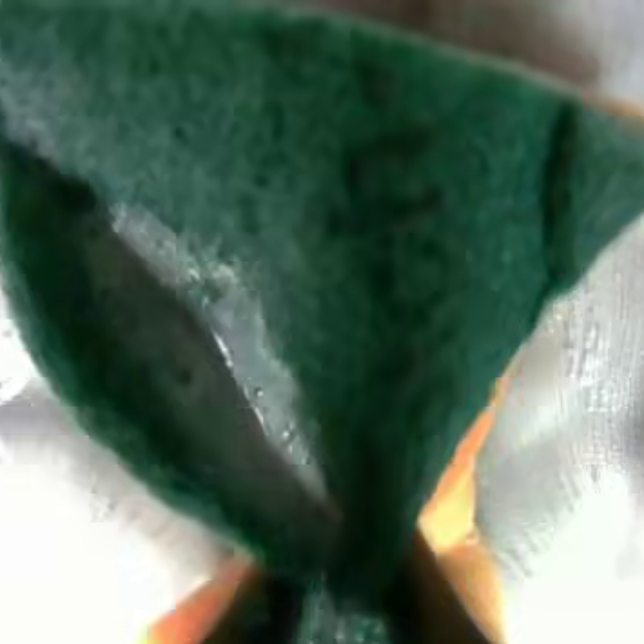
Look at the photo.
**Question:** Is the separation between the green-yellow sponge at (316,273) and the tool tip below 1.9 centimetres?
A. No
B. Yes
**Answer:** A

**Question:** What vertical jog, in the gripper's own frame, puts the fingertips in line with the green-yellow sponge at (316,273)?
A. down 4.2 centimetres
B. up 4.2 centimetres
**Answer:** B

